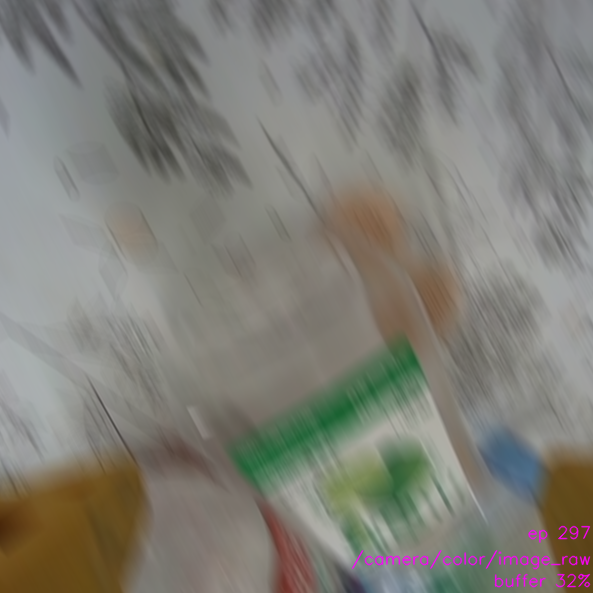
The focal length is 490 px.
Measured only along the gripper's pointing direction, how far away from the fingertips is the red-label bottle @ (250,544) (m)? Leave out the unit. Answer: 0.017
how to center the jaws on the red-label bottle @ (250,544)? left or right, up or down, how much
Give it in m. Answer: 0.023 left, 0.041 down
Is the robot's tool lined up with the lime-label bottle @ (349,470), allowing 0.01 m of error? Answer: Nope
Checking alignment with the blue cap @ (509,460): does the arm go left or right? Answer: right
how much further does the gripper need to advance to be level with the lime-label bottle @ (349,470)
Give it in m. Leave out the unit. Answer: 0.034
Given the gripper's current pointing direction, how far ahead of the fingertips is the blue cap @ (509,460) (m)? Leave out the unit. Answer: 0.104
